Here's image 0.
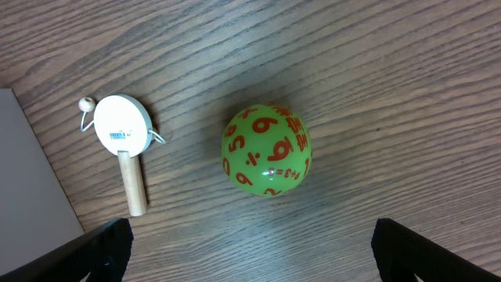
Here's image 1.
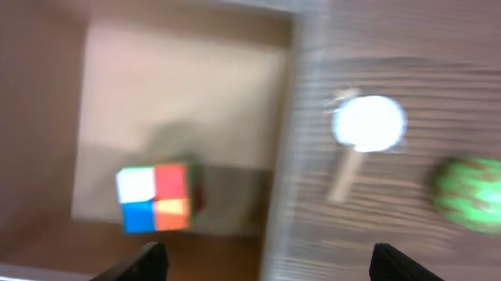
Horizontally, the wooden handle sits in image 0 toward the left.
